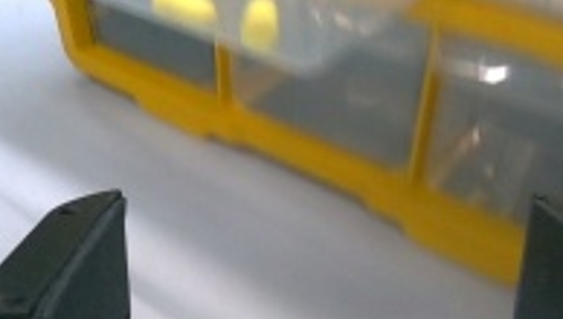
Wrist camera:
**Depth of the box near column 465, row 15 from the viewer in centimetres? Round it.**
Approx. 24 cm

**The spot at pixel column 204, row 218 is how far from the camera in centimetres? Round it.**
Approx. 33 cm

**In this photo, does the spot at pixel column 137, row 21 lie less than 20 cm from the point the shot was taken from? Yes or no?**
No

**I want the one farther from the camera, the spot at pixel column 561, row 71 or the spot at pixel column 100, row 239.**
The spot at pixel column 561, row 71

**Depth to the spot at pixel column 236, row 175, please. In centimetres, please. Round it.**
Approx. 36 cm

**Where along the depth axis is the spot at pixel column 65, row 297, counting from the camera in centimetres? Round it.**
Approx. 7 cm

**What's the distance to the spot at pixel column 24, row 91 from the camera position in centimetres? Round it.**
Approx. 43 cm

